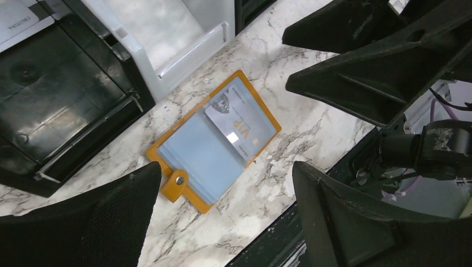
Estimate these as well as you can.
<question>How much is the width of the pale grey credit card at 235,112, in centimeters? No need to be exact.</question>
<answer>Approximately 9 cm.</answer>
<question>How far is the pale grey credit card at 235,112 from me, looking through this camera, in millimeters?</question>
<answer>Approximately 308 mm.</answer>
